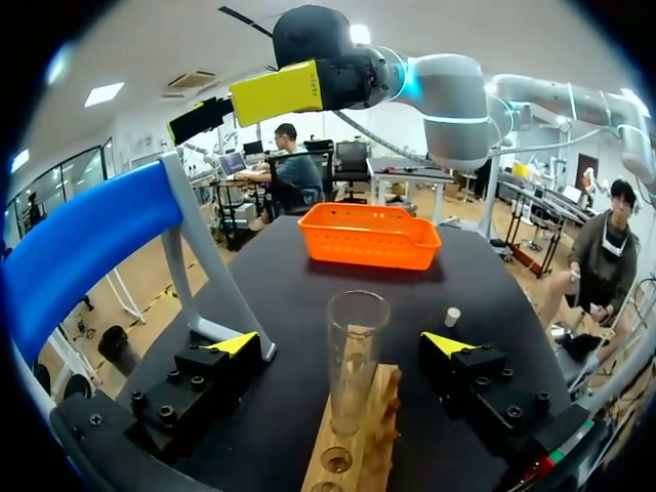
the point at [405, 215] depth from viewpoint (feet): 1.7
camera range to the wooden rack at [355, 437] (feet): 0.4
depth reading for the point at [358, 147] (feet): 9.9
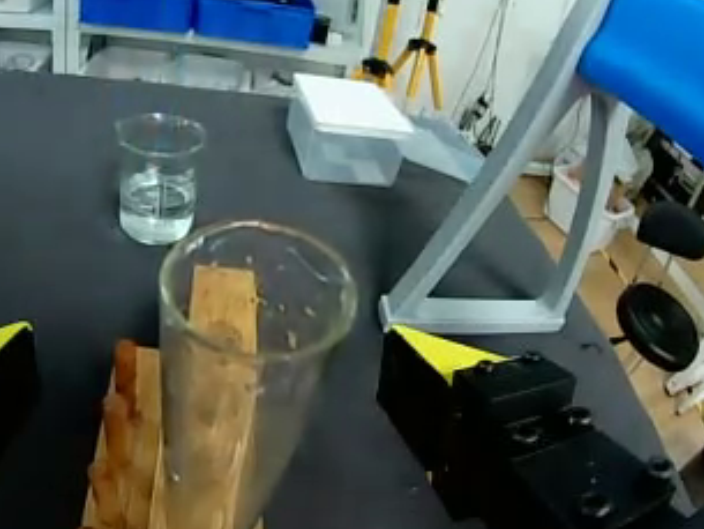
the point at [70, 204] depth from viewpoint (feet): 1.1
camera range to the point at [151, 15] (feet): 4.5
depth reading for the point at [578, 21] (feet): 0.7
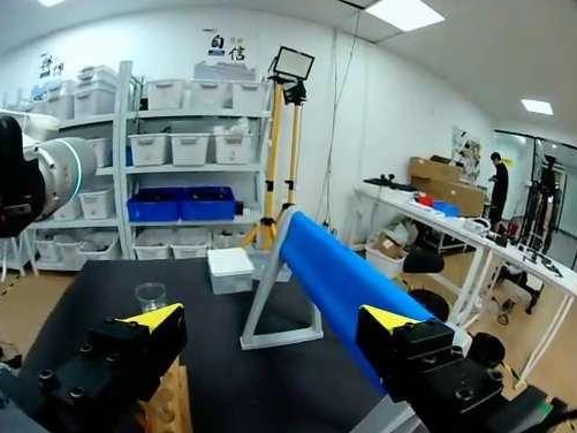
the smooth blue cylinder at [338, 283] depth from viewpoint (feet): 0.7
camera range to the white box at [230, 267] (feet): 1.9
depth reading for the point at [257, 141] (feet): 7.3
